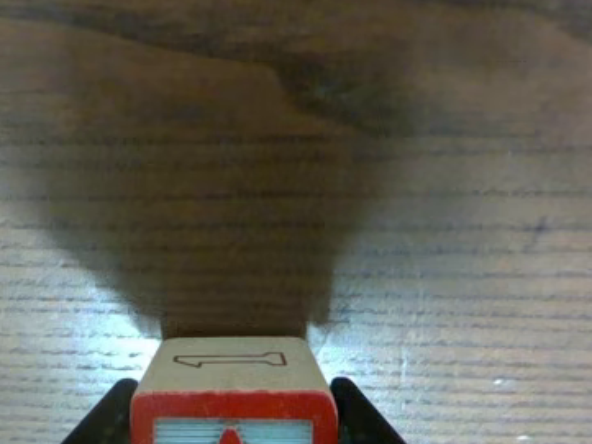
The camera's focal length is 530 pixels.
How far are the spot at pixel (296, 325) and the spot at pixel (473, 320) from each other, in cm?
3.5 centimetres or so.

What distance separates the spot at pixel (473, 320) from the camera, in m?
It's about 0.111 metres away.

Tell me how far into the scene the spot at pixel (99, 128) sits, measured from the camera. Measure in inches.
3.4 inches from the camera.

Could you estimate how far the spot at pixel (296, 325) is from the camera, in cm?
Roughly 10.7 centimetres from the viewpoint.

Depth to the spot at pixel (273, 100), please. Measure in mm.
Its depth is about 89 millimetres.

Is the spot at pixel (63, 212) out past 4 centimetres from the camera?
Yes

